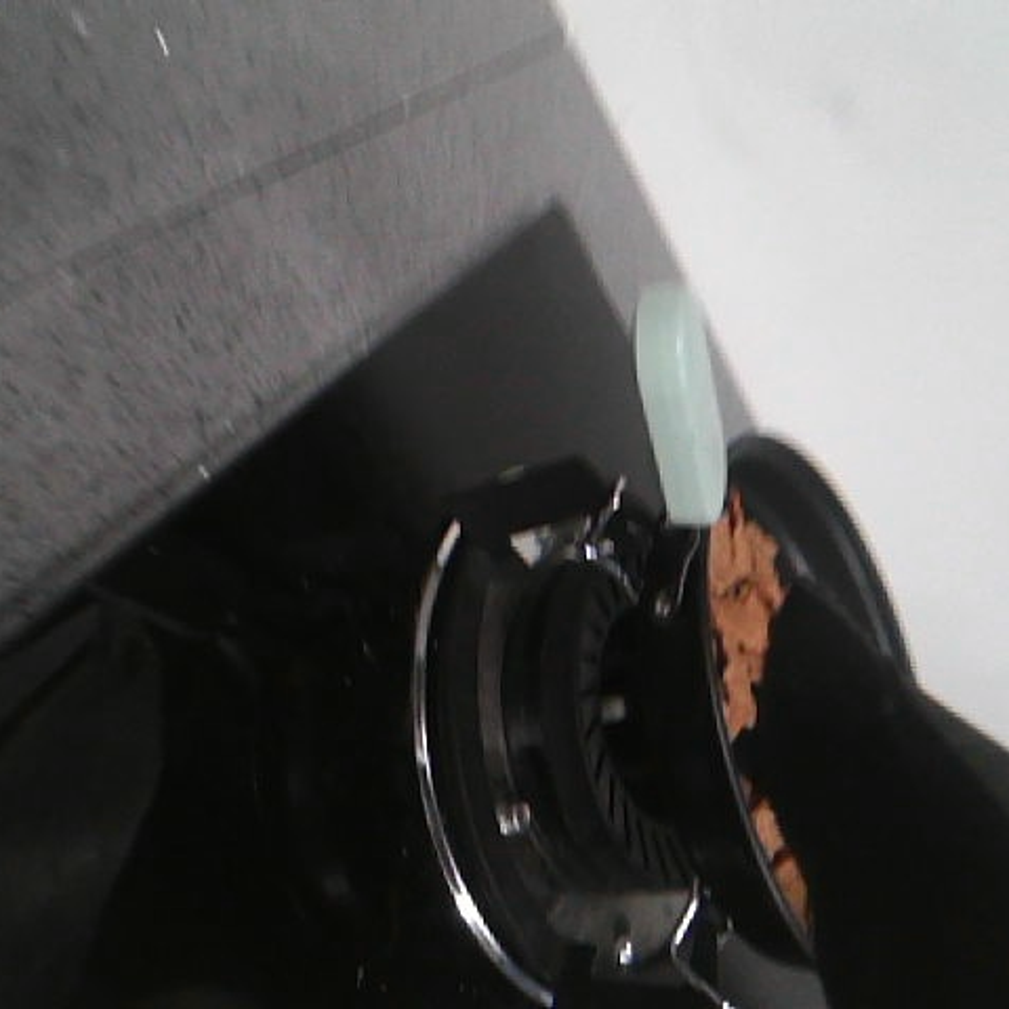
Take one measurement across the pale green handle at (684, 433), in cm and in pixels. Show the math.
Physical span ~ 5.6 cm
Opposite edges: (660, 284), (699, 524)
Span in pixels = sqrt((699 - 660)**2 + (524 - 284)**2) = 243 px
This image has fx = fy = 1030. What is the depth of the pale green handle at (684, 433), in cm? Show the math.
Distance = focal length * physical span / span in pixels = 1030 * 5.6 / 243 = 23.7 cm
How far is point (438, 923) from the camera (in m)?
0.280
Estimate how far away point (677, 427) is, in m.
0.218
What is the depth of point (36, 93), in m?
0.255
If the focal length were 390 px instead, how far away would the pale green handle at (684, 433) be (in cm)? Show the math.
Distance = focal length * physical span / span in pixels = 390 * 5.6 / 243 = 9.0 cm
